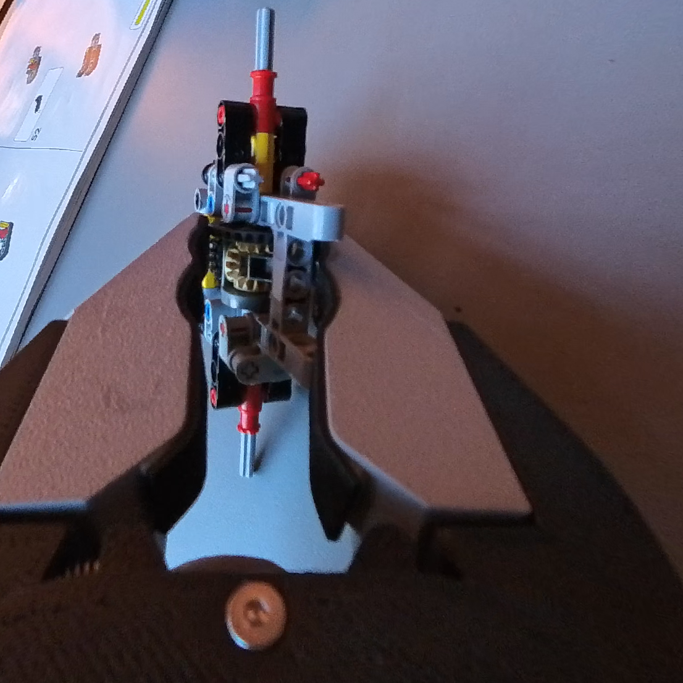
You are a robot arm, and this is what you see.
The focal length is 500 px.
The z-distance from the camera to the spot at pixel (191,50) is 9 in.
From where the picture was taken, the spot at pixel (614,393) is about 5 in away.
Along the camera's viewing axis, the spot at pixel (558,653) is 2 in out.
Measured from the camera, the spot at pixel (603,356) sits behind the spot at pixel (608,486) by 2 in.
